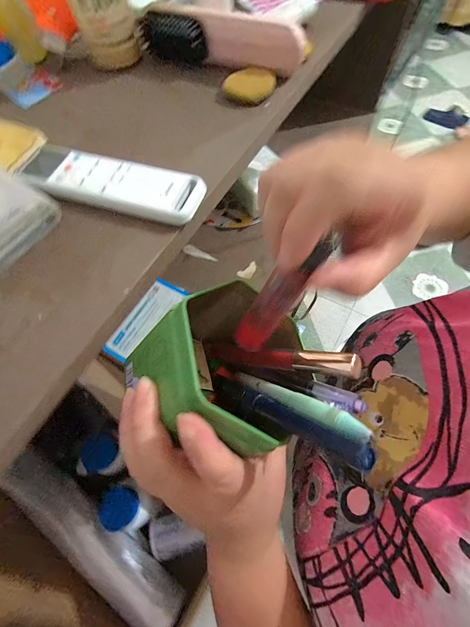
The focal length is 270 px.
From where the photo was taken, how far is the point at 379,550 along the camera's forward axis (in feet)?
0.535

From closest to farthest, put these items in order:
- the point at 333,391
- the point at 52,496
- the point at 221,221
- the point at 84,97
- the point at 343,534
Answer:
the point at 333,391, the point at 343,534, the point at 84,97, the point at 52,496, the point at 221,221

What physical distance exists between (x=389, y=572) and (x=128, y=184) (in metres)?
0.319

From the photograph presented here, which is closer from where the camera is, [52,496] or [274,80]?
[274,80]

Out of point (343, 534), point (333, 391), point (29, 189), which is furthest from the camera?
point (29, 189)

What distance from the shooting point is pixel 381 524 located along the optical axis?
16.9 centimetres

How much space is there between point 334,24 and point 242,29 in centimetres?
16.0

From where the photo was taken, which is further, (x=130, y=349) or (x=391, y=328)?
(x=130, y=349)

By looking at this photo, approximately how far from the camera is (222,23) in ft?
0.902

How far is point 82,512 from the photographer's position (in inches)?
14.10

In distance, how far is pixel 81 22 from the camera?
28.8cm

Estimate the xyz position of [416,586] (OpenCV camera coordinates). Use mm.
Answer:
(96, 144, 142)

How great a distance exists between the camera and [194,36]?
29.1 cm

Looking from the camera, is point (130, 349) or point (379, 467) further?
point (130, 349)

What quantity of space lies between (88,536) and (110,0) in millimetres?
615

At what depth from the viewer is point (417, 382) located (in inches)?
7.63

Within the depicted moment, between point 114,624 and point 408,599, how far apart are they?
35.9cm

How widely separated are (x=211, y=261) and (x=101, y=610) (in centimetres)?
57.5

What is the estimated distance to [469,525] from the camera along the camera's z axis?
13.6cm

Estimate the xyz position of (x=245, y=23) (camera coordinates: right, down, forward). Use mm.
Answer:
(10, -287, 265)

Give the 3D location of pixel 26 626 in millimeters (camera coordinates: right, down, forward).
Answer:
(-211, 316, 270)

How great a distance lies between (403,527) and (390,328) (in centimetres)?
14.2

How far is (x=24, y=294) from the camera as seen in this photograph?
0.649 feet
